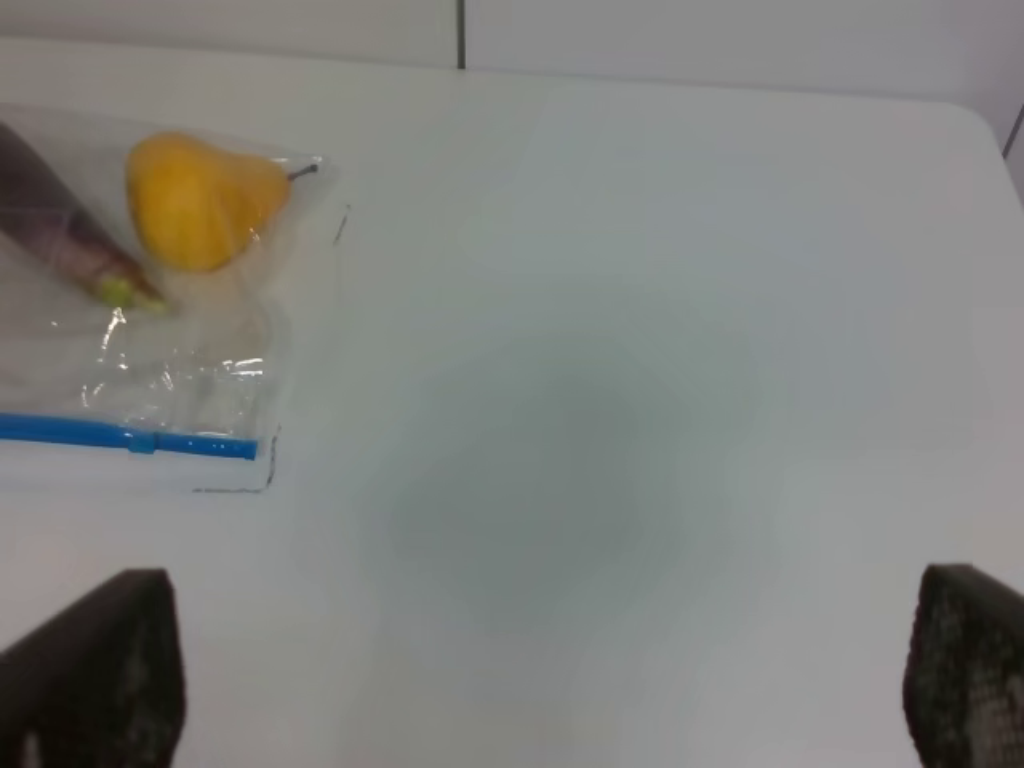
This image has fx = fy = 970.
- If this photo is mirrored horizontally, which side of the yellow fruit at (204, 199) will the blue strip be on, right or left?
- Right
- Suppose the blue strip is pushed on its right side, camera view. Does it slide toward the yellow fruit at (204, 199)?
- No
